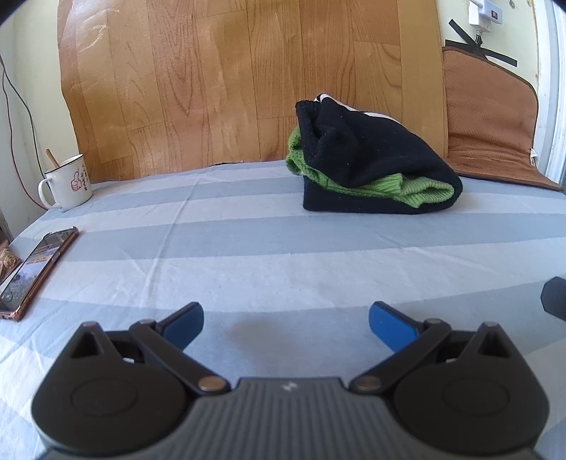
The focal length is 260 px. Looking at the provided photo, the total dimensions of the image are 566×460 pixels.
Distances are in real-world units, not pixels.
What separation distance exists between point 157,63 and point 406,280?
48.0 centimetres

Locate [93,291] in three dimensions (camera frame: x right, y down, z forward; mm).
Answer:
(-174, 43, 184)

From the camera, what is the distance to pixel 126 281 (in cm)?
19.4

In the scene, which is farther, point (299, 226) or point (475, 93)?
point (475, 93)

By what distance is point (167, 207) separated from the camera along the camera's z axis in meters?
0.30

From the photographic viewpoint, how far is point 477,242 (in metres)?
0.21

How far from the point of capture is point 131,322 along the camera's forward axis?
0.520 feet

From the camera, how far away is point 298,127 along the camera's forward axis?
0.28 meters

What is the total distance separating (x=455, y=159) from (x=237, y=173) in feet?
1.31

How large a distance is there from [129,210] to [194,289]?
0.20m

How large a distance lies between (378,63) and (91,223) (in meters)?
0.52

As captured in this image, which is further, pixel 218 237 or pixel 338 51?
pixel 338 51

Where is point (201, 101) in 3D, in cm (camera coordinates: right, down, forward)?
(-14.9, -23.9, 38.2)

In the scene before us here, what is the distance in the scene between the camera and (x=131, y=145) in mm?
408

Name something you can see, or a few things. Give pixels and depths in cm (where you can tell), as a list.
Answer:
- wood-grain panel (230, 78): 36.6 cm
- striped bedsheet (248, 255): 21.8 cm
- white enamel mug (67, 182): 31.0 cm
- folded black-and-green knit garment (375, 170): 24.2 cm
- smartphone (35, 269)

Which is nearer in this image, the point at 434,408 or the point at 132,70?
the point at 434,408

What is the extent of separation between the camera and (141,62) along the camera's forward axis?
322 mm

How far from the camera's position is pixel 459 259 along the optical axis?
196 mm
